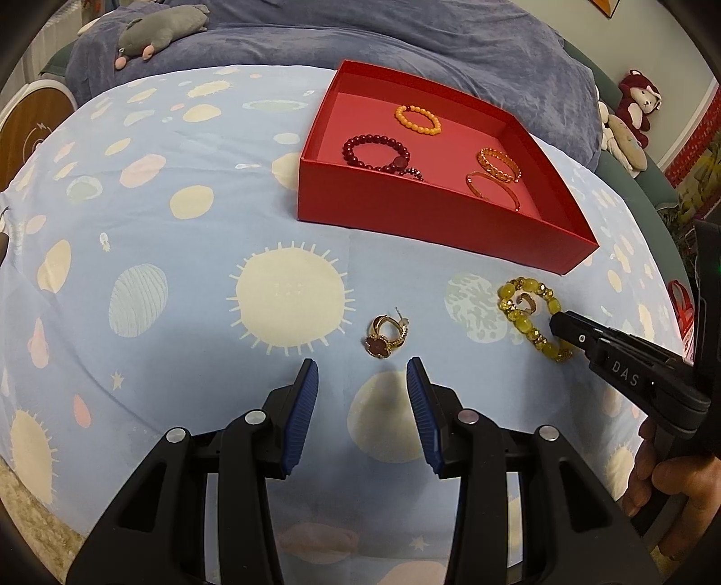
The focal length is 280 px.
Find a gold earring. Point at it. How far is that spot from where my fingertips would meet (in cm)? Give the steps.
Where the fingertips would meet: pixel (360, 364), depth ≈ 13.1 cm
Gold earring: pixel (379, 346), depth ≈ 14.3 cm
Forward = object depth - fingertip depth = 14.3 - 13.1 = 1.2 cm
Right of the fingertips ≈ 1.0 cm
Down from the fingertips ≈ -0.7 cm
Straight-line distance = sqrt(forward^2 + right^2 + down^2) = sqrt(1.2^2 + 1.0^2 + (-0.7)^2) = 1.7 cm
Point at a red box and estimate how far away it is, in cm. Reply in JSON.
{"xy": [549, 234], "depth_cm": 16.6}
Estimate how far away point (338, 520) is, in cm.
9.8
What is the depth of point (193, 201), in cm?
16.4
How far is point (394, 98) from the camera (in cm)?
29.0
